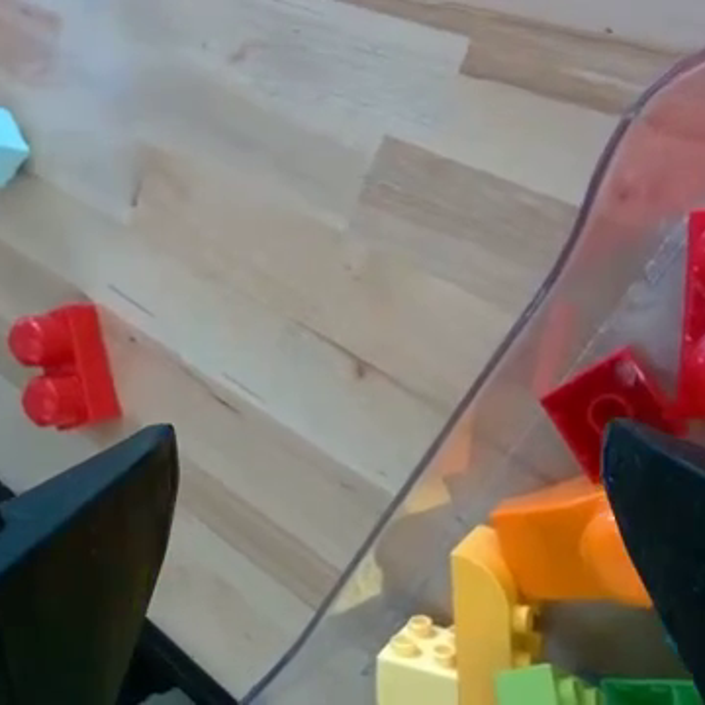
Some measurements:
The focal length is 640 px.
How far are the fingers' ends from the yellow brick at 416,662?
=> 154 millimeters
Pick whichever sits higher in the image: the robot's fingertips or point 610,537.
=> the robot's fingertips
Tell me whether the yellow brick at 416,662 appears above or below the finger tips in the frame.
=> below
